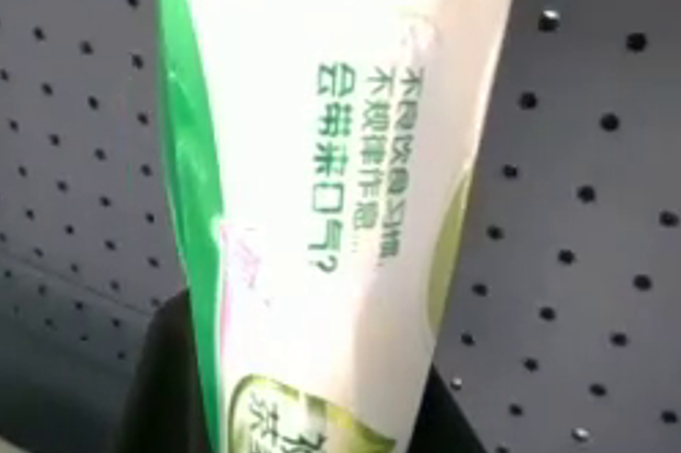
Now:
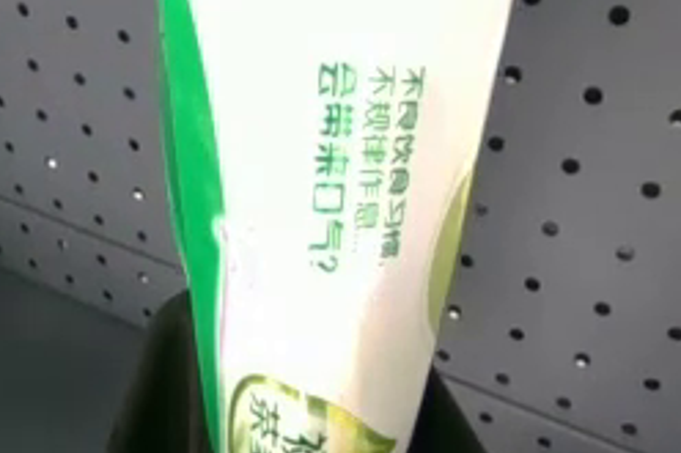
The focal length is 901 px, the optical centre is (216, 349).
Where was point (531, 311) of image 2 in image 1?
[529, 389]
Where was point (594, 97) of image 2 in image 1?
[587, 195]
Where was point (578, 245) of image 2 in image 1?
[573, 330]
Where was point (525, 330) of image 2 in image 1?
[524, 406]
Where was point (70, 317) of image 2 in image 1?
[85, 376]
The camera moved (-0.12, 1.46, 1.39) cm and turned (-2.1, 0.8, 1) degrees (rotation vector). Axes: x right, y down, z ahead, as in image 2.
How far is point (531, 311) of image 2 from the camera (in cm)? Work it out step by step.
In image 1: (529, 389)
Lens distortion: small
Without the rotation = (529, 389) rotated by (2.1, -0.8, -1) degrees = (515, 351)
Shift in y = 351 - 311 = 40 px
Pixels from centre = 351 - 349 = 2 px
Depth = (focal length * move down - pixels from centre * move ahead) / shift = (901 * 1.46 - 2 * 1.39) / 40 = (1315.46 - 2.78) / 40 = 1312.68 / 40 = 32.8 cm
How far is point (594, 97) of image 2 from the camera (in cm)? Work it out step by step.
In image 1: (587, 195)
Lens distortion: small
Without the rotation = (587, 195) rotated by (2.1, -0.8, -1) degrees = (572, 155)
Shift in y = 155 - 97 = 58 px
Pixels from centre = 155 - 349 = -194 px
Depth = (focal length * move down - pixels from centre * move ahead) / shift = (901 * 1.46 - (-194) * 1.39) / 58 = (1315.46 - (-269.66)) / 58 = 1585.12 / 58 = 27.3 cm
